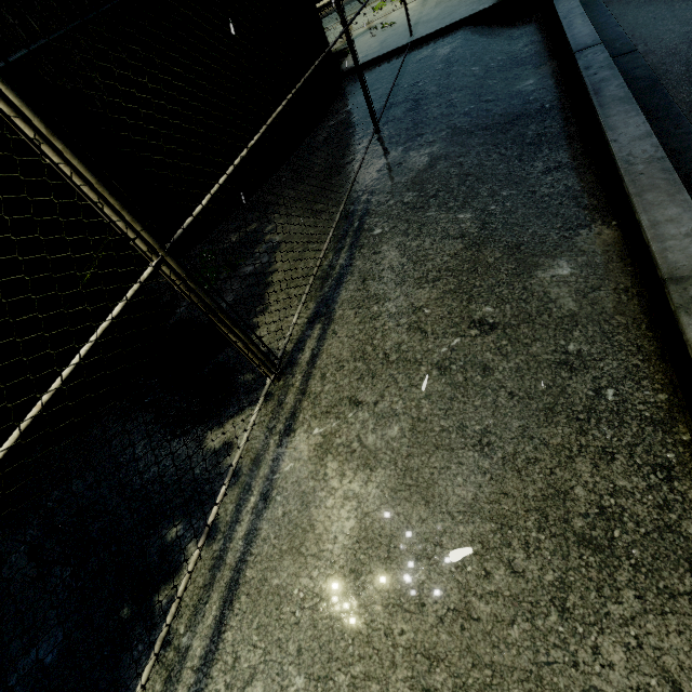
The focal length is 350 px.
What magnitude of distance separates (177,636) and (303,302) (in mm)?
2850

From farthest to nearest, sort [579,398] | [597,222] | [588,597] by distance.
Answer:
[597,222] → [579,398] → [588,597]

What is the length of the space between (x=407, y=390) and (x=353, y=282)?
5.12 ft

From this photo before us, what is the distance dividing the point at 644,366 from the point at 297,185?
5.57 m

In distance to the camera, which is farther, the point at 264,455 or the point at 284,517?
the point at 264,455

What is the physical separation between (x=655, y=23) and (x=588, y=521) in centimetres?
699

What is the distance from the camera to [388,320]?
3215mm

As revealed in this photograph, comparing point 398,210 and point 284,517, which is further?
point 398,210

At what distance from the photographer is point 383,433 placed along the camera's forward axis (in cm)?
254

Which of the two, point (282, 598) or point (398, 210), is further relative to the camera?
point (398, 210)

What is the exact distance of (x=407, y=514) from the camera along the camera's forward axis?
7.08ft

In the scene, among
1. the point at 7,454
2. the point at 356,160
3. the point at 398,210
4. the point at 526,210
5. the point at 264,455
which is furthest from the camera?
the point at 356,160

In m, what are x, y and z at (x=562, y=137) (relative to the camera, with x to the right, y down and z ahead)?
(2.75, -2.64, 4.39)

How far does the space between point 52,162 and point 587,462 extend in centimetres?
338

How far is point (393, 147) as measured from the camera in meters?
5.50

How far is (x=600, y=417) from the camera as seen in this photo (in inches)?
88.7

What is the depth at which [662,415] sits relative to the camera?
7.09 ft

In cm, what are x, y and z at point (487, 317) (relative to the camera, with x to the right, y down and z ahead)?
(119, -24, 291)

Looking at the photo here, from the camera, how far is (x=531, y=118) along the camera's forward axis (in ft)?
15.9

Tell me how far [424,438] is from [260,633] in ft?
5.08

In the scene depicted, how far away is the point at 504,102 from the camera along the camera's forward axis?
17.5 feet

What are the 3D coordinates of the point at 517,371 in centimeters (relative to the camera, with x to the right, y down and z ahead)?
(129, 19, 260)

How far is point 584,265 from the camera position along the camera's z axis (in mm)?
2990
